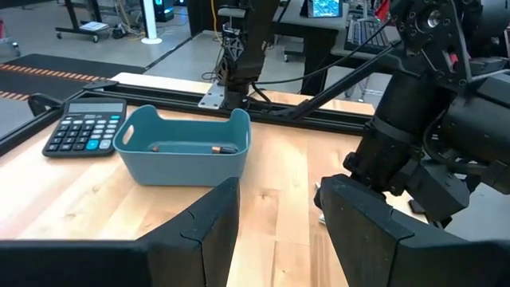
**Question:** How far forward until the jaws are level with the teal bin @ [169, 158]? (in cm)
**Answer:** 24.0 cm.

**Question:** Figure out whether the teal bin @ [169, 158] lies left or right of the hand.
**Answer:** Left.

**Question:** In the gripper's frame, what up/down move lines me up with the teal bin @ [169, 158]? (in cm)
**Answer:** 8.5 cm down.

